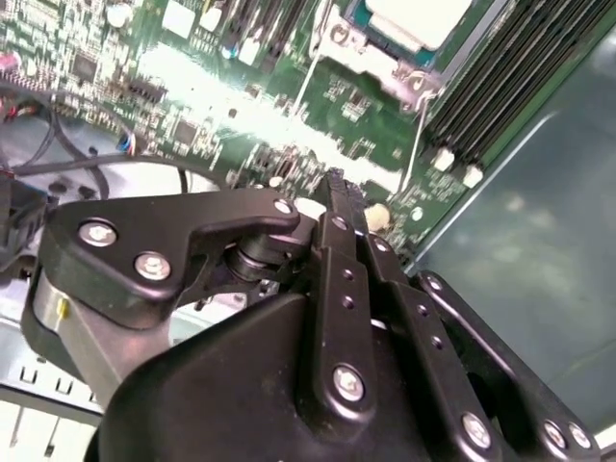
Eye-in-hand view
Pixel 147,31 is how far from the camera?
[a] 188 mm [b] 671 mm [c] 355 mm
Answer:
a
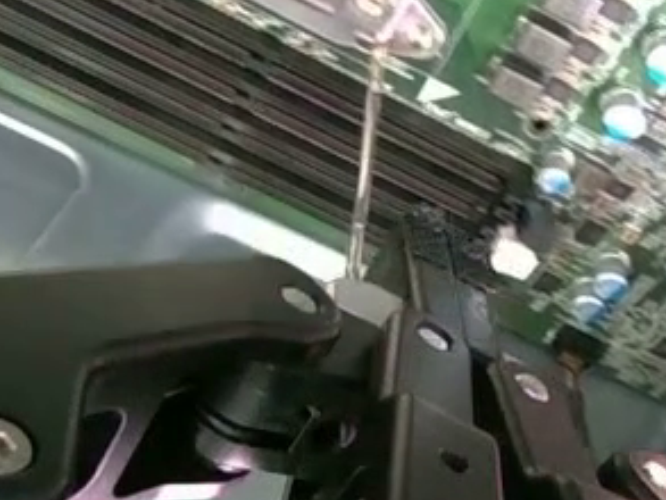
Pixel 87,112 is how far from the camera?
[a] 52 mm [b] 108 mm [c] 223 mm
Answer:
c
